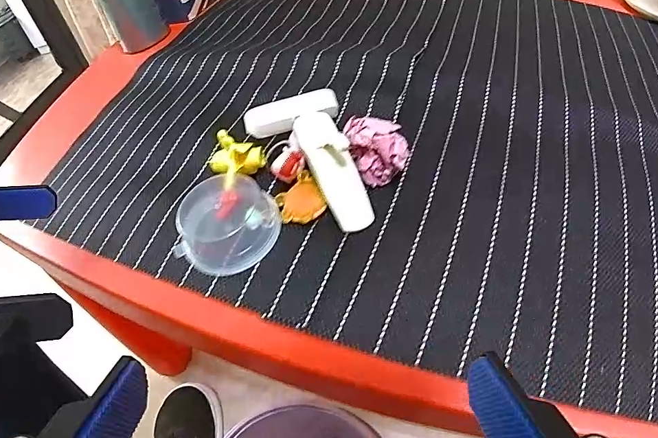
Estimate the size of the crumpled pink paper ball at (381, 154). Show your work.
Actual size ≈ 4.0 cm
Edges: (365, 117), (393, 179)
Size in pixels = √((393 - 365)² + (179 - 117)²) = 68 px
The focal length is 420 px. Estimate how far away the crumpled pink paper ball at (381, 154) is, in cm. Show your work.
Distance = focal length · actual size / size in pixels = 420 · 4.0 / 68 = 24.7 cm
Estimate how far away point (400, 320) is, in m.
0.197
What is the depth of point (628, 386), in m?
0.147
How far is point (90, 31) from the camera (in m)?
1.303
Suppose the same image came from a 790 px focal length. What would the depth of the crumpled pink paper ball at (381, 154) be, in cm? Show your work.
Distance = focal length · actual size / size in pixels = 790 · 4.0 / 68 = 46.5 cm
